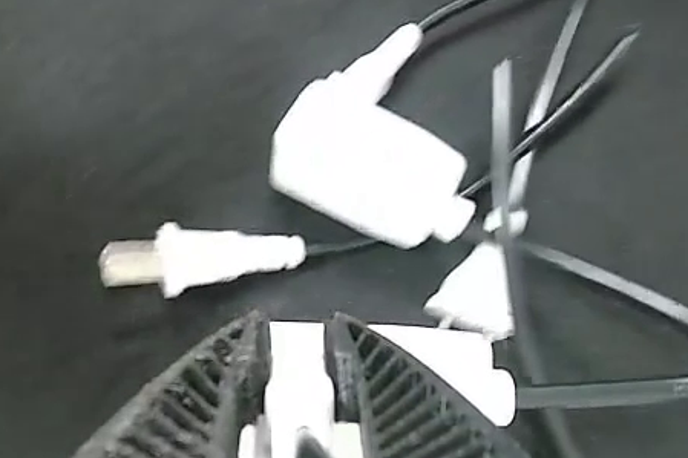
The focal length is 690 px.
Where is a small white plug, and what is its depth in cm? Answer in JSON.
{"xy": [184, 258], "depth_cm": 18.6}
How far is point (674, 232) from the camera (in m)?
0.222
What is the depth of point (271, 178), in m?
0.209
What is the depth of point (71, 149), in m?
0.204
